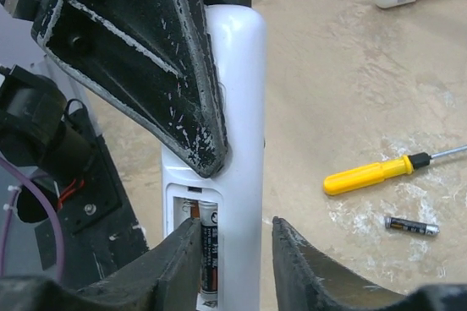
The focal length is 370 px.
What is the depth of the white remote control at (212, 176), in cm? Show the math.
Actual size ~ 4.0 cm
Edges: (162, 175), (262, 178)
Size in the image = sqrt((262 - 162)**2 + (178 - 175)**2) = 100 px
Distance from the camera = focal length * actual size / size in the image = 370 * 4.0 / 100 = 14.8 cm
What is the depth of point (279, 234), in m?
0.124
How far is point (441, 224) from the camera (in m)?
0.315
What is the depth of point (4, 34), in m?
0.606
